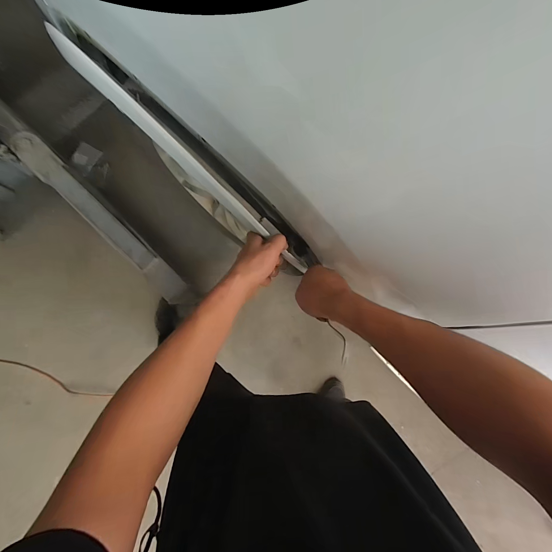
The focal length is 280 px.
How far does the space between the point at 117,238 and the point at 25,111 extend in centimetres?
69.6

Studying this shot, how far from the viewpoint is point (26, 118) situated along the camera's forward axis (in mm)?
1110

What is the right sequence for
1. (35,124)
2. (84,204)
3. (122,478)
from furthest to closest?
(35,124)
(84,204)
(122,478)

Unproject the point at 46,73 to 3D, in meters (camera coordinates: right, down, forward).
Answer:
(-1.027, -0.907, 1.263)

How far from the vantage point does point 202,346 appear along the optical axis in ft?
1.055

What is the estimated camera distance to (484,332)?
792mm

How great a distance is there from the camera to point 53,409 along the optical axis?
3.742 ft

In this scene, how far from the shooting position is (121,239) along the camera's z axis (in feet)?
3.298

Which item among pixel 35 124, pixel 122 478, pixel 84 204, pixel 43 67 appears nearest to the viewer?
pixel 122 478

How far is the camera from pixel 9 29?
1.339 meters

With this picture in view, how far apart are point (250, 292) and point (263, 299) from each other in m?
0.790

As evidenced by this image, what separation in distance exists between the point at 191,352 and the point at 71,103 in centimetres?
149.2

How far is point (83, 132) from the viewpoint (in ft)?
3.900

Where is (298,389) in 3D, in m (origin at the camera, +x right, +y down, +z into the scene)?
(0.092, 0.458, 1.132)

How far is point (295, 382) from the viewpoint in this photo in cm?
113.7

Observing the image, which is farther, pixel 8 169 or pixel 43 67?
pixel 43 67

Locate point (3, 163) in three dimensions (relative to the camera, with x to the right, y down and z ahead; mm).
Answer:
(-1000, -413, 1034)

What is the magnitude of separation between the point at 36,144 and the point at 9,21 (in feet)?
3.274

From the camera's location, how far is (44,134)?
43.34 inches

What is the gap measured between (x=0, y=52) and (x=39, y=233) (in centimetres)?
85.2

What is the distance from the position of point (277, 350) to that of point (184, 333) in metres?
0.887

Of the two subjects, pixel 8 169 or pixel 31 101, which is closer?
pixel 8 169

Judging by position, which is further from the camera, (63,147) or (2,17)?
(2,17)
